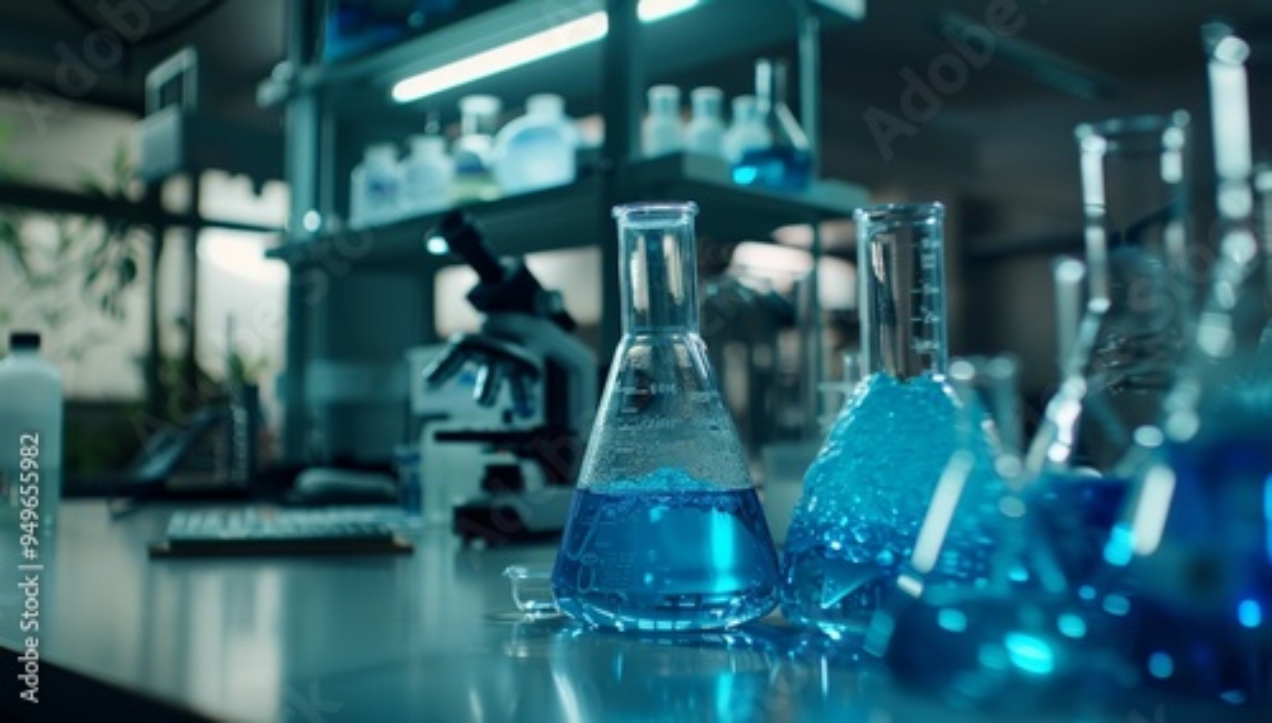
So how far away from us is the white bottle at (477, 148) in this picture?

2.46 m

I need the actual distance from the microscope at (507, 403) to the white bottle at (477, 148), not the on-screen one.

0.60 m

Give the depth of the keyboard at (278, 533) relative to the camera.

1.81 m

Is it the microscope at (507, 403) or pixel (878, 227) that's farther from the camera?

The microscope at (507, 403)

Of pixel (1118, 82) and pixel (858, 459), which one is farther from the camera?

Pixel (1118, 82)

How much distance lies between pixel (881, 357) and the keyboard at (278, 533), point to point?

0.79 m

At what distance from the camera does pixel (881, 357) appear?

1.29 m

